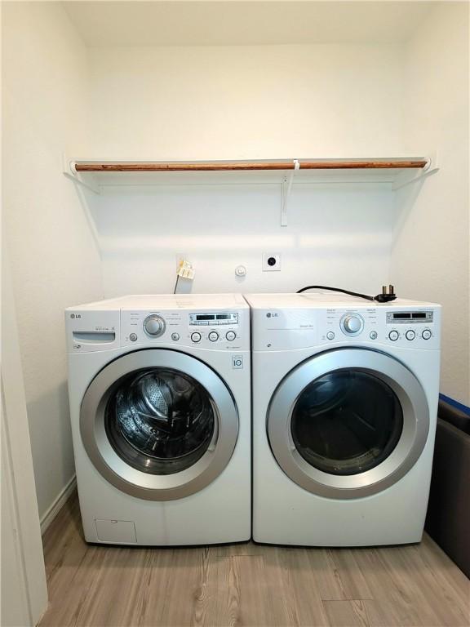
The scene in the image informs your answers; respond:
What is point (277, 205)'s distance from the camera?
1.58 metres

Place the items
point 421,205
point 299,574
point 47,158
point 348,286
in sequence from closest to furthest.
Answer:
1. point 299,574
2. point 47,158
3. point 421,205
4. point 348,286

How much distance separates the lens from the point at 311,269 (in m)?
1.63

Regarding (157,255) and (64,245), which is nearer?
(64,245)

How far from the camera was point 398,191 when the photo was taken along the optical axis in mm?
1549

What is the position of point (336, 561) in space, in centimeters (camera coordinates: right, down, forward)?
(36, 89, 100)

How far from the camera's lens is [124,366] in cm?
90

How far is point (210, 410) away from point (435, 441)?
869 mm

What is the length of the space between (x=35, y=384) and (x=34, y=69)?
1248 mm

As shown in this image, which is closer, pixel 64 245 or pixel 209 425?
pixel 209 425

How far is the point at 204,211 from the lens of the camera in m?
1.58

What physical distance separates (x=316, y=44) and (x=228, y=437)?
6.52 feet

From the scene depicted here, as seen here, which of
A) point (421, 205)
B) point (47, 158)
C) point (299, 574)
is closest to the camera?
point (299, 574)

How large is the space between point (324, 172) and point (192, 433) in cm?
143

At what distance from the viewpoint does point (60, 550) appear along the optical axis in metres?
1.04

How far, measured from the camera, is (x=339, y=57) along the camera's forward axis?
1.50 meters

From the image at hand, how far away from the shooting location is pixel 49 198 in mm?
1177

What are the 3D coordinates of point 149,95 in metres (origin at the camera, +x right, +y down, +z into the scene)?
(-0.46, -1.19, 1.52)

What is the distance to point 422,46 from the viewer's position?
1363 mm

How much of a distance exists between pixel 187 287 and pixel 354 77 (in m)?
1.47

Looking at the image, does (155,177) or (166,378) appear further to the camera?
(155,177)

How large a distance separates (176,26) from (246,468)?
201 cm

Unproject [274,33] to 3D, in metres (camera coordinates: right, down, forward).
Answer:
(0.20, -1.42, 1.41)
